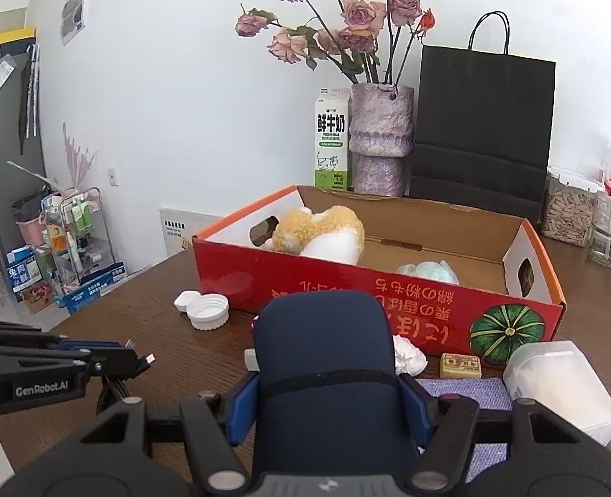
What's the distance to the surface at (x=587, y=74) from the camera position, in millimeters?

447

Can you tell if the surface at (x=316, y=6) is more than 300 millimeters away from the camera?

yes

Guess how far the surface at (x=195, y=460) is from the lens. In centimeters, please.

5.8

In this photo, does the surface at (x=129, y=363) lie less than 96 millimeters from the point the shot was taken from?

no

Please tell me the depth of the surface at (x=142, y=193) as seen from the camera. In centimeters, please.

134.4

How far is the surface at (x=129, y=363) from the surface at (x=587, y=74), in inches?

32.9

